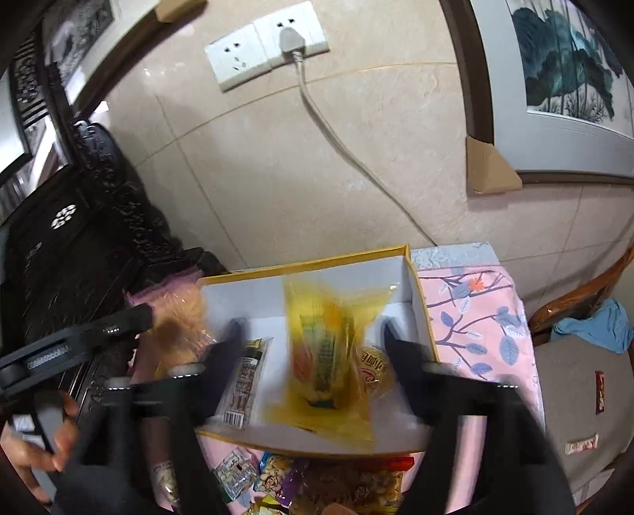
Operator: Point x=459, y=185 is how far from the camera?
A) 340 mm B) 186 mm
Robot: A) 340 mm
Operator: Of point x=333, y=172 and point x=322, y=461, is the latter farther from the camera?
A) Yes B) No
Robot: B) No
Operator: What's the straight distance from point x=322, y=461 over to point x=136, y=194?
A) 502 mm B) 163 mm C) 881 mm D) 287 mm
Robot: A) 502 mm
Operator: Less than 500 mm between the lens and point x=486, y=327?
A) Yes B) No
Robot: A) Yes
Operator: Verify: point x=253, y=391 has smaller depth from the camera than point x=112, y=272.
A) No B) Yes
Robot: B) Yes
Operator: What depth would a depth sensor at the camera report for point x=136, y=194?
A) 89 mm B) 346 mm C) 175 mm D) 45 mm
Robot: B) 346 mm
